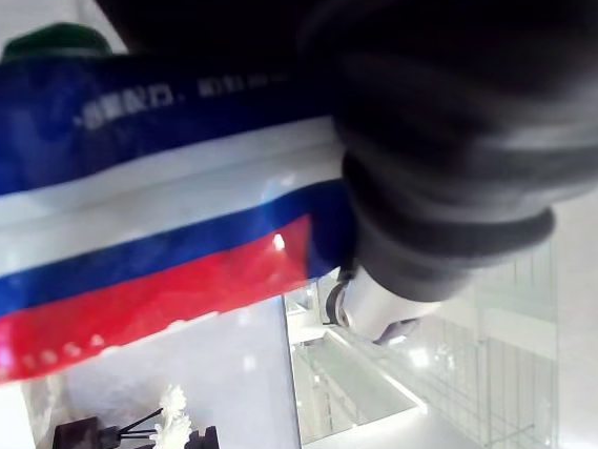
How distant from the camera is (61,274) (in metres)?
0.059

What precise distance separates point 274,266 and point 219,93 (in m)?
0.040

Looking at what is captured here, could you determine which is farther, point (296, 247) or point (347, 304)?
point (347, 304)

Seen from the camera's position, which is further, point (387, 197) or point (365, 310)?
point (365, 310)

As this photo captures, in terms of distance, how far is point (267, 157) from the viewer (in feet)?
0.226

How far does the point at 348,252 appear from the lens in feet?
0.273

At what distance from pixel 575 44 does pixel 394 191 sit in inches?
1.26

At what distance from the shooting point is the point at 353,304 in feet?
0.321

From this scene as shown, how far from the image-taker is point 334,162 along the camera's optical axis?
75 millimetres

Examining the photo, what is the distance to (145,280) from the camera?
6.6 centimetres

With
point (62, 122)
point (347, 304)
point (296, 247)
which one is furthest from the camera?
point (347, 304)

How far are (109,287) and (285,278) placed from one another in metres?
0.038

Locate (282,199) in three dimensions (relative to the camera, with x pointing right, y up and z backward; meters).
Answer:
(-0.004, 0.006, -0.072)

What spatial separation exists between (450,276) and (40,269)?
3.20 inches

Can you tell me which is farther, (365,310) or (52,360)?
(365,310)

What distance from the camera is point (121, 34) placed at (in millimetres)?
76

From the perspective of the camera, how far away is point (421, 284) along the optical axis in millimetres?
75

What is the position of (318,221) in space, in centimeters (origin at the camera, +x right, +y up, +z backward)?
(0.5, 0.1, -7.7)

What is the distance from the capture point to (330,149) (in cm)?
7.4

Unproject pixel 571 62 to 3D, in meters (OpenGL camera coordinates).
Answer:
(0.035, 0.021, -0.041)

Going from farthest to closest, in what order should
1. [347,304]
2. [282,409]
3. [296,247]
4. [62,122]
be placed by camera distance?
1. [282,409]
2. [347,304]
3. [296,247]
4. [62,122]

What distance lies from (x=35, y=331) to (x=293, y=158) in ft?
0.200
